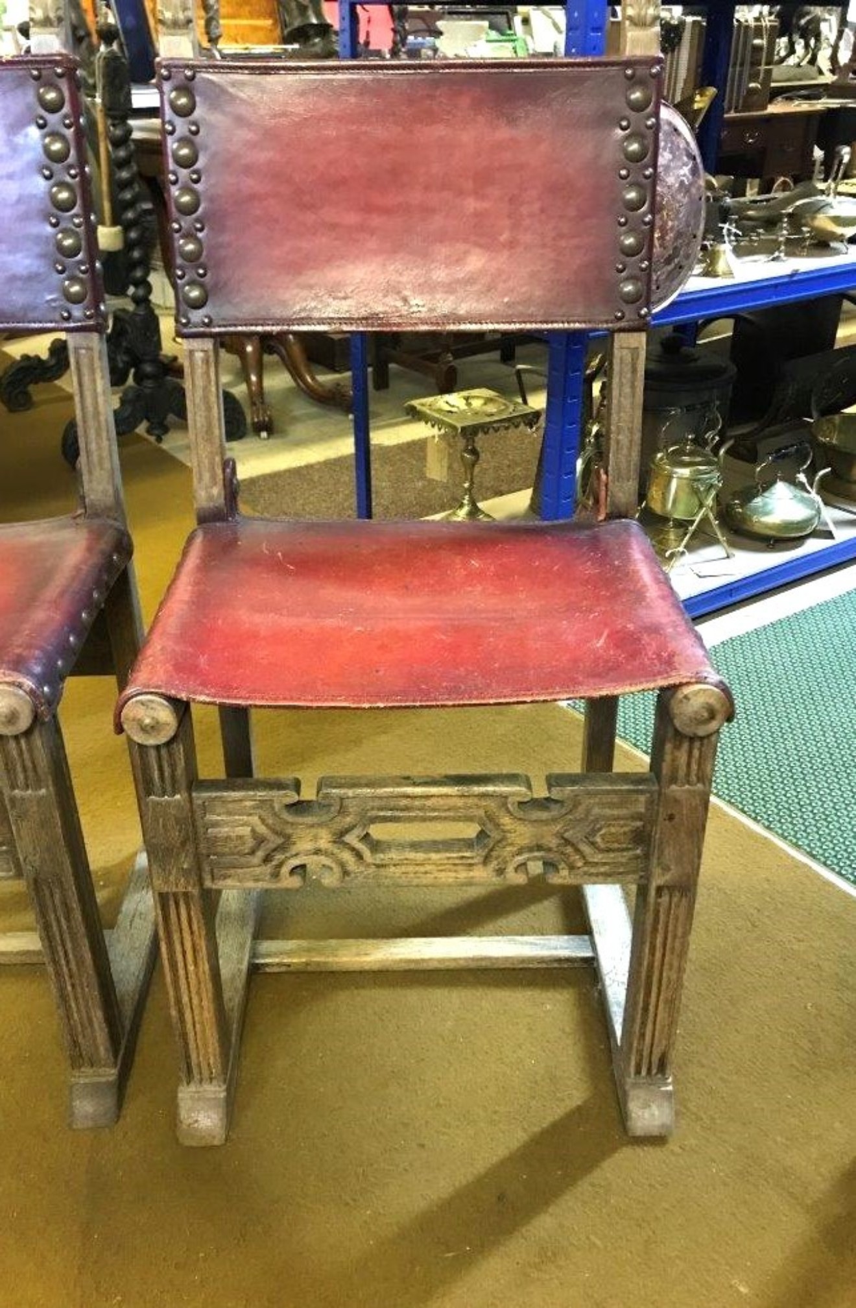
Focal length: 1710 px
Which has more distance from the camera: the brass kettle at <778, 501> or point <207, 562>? the brass kettle at <778, 501>
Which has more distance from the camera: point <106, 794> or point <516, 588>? point <106, 794>
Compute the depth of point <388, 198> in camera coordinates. 202 cm
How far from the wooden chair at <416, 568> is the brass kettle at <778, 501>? 133 cm
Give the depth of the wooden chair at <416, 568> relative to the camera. 198 cm
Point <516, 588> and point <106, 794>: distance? 87 cm
